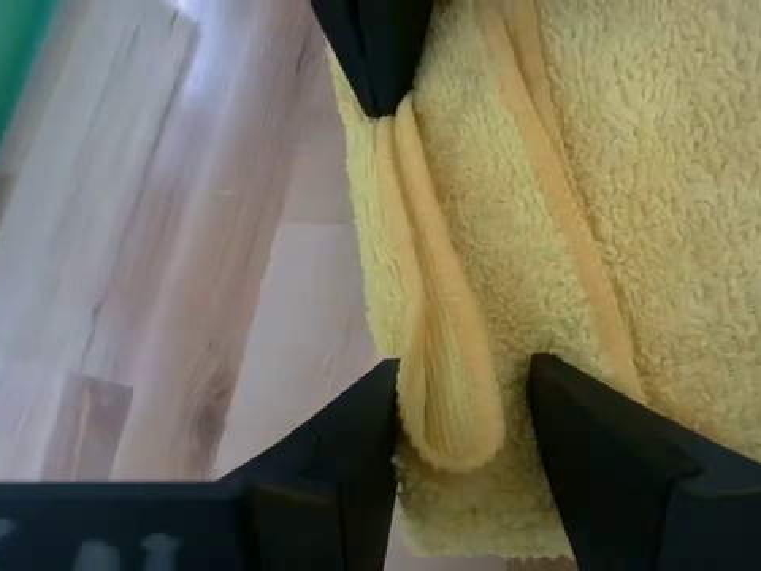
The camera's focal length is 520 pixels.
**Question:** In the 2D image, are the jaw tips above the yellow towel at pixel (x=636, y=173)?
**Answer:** No.

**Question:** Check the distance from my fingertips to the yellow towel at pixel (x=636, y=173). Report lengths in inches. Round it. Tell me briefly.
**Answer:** The distance separating the yellow towel at pixel (x=636, y=173) from the fingertips is 2 inches.

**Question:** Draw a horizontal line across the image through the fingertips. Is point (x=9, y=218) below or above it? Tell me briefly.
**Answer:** In the image, point (x=9, y=218) is above the fingertips.

